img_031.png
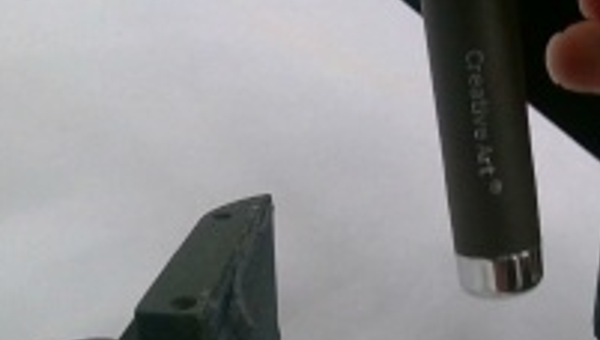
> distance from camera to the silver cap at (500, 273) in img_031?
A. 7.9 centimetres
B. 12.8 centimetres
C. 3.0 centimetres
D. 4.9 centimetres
B. 12.8 centimetres
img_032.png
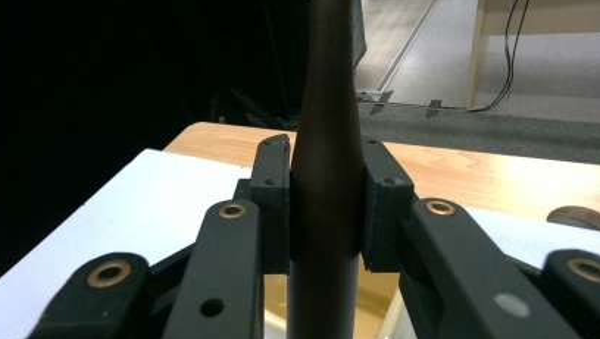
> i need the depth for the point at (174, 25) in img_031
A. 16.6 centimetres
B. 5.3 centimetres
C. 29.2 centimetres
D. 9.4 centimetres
C. 29.2 centimetres
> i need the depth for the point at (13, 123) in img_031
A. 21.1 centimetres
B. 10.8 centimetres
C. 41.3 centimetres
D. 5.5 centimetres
A. 21.1 centimetres
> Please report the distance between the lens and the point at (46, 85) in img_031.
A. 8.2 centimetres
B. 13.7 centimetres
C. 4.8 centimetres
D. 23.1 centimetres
D. 23.1 centimetres
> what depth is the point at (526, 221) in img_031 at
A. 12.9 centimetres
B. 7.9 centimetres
A. 12.9 centimetres
